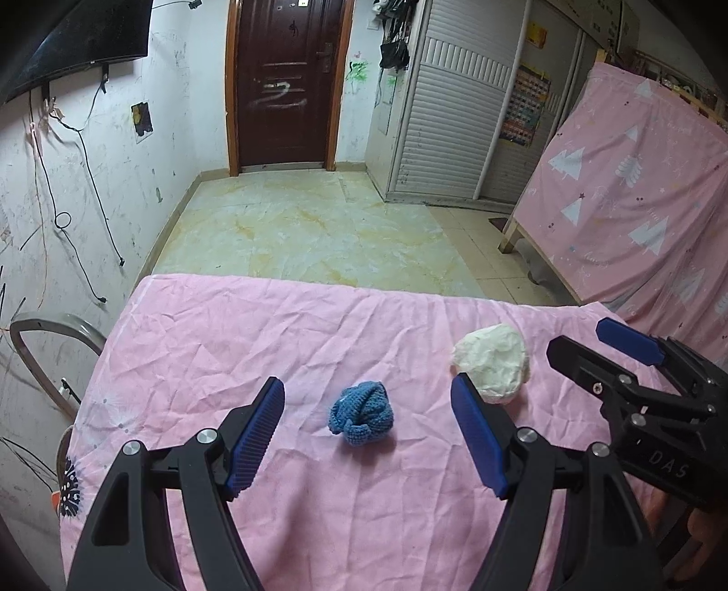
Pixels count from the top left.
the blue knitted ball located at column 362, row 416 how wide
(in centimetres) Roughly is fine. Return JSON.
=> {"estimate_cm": 4}
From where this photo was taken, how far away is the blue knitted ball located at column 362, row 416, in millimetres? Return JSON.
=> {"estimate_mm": 135}
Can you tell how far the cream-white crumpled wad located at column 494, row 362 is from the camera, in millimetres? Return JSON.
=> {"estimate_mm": 160}
